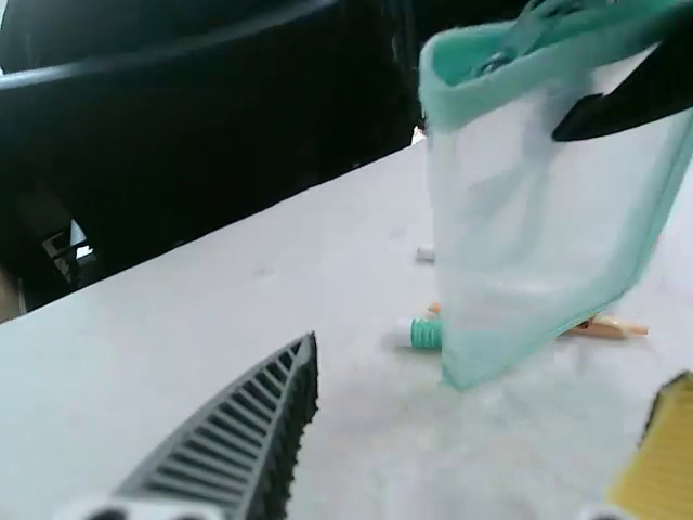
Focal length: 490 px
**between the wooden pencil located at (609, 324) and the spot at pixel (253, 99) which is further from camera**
spot at pixel (253, 99)

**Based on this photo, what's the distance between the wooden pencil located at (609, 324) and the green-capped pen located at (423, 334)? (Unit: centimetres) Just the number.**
12.3

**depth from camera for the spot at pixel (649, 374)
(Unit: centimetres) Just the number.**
30.1

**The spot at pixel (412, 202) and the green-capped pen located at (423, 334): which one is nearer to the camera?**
green-capped pen located at (423, 334)

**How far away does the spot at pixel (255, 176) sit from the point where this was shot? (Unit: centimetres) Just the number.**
71.7

